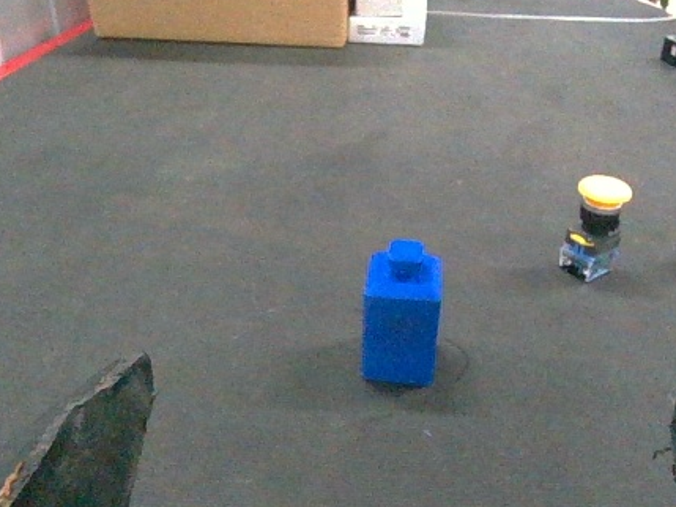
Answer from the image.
Question: Figure out the depth difference between point (404,11) and the closer point (448,183)
Use inches.
Answer: 20.4 in.

Question: How far is point (615,391) from me, looking through this camera? Use inches.
Answer: 16.0 in.

Question: the camera and point (338,43) more than 26 in apart? Answer yes or no.
Answer: Yes.

Question: Give the depth of point (167,148) relative to the camera. Use inches.
Answer: 29.5 in.

Question: Looking at this photo, what's the depth of point (112,492)? Use inches.
Answer: 3.5 in.

Question: How far away does point (661,115) sit from the point where this was shot? Use inches.
Answer: 34.3 in.

Question: What's the as-the-crow-flies distance from point (338,43) to point (615,391)? Use inches.
Answer: 34.5 in.

